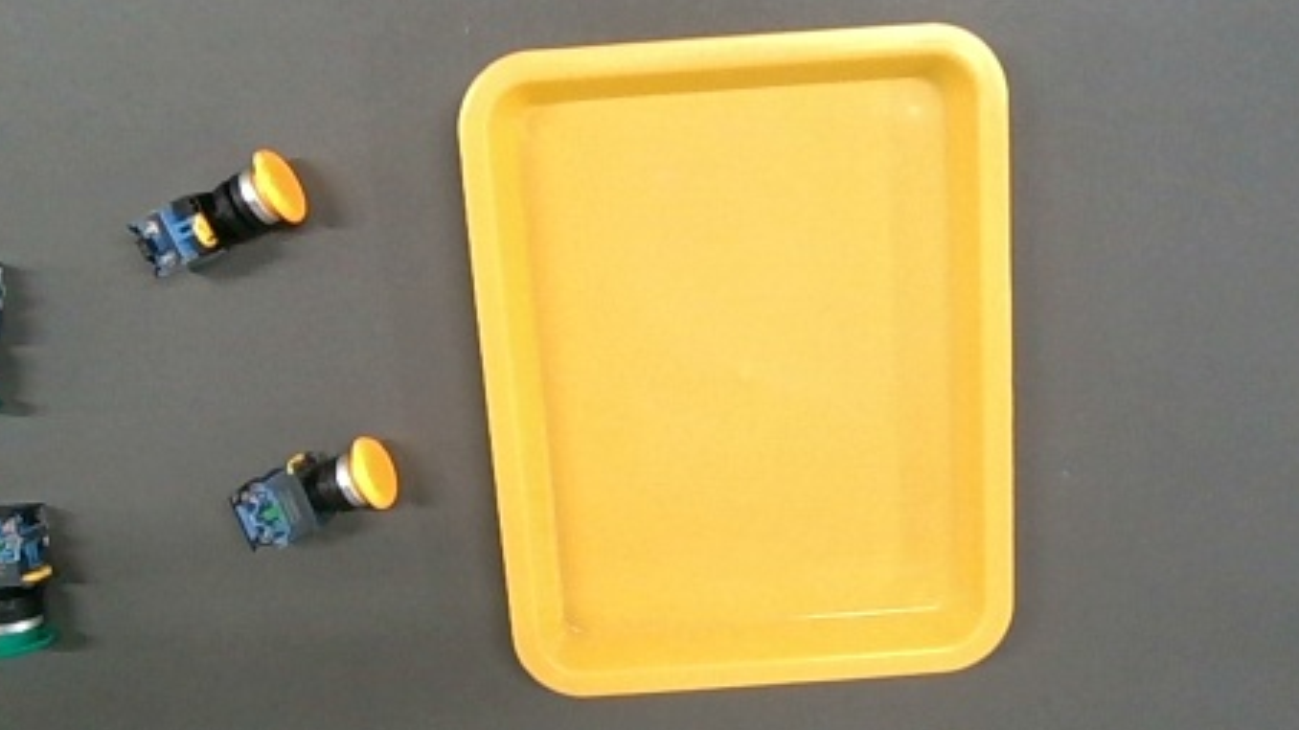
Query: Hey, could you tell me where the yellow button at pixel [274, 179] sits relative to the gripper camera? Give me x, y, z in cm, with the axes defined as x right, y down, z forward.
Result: (-18.7, -10.2, 54.5)
